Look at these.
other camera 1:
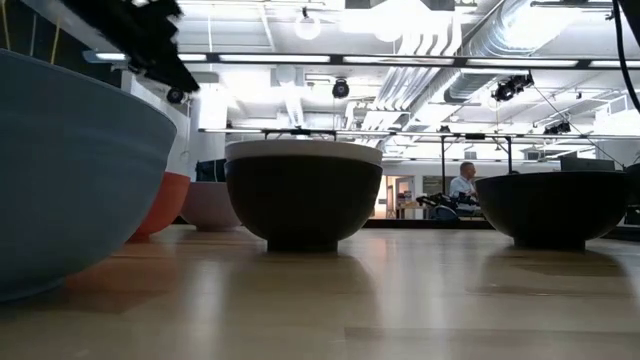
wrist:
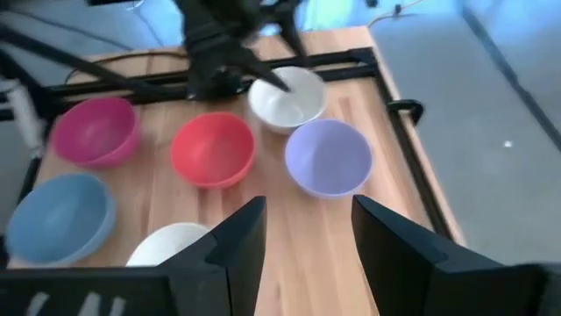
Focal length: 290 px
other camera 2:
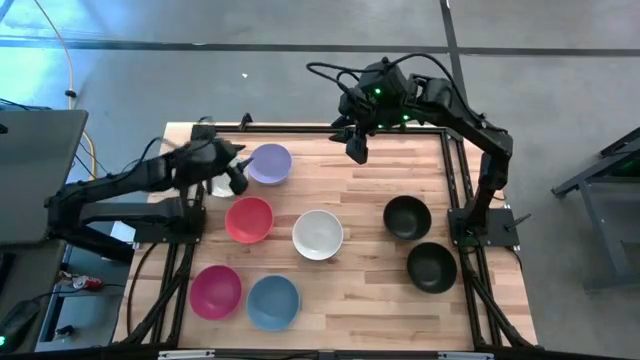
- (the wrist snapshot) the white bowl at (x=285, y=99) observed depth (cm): 62.8
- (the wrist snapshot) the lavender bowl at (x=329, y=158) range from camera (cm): 54.9
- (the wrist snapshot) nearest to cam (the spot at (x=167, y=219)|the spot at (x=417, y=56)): spot at (x=167, y=219)
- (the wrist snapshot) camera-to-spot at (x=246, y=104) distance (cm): 64.6
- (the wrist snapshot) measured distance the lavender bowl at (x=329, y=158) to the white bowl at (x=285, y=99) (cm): 17.3
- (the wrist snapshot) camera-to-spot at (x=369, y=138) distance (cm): 59.5
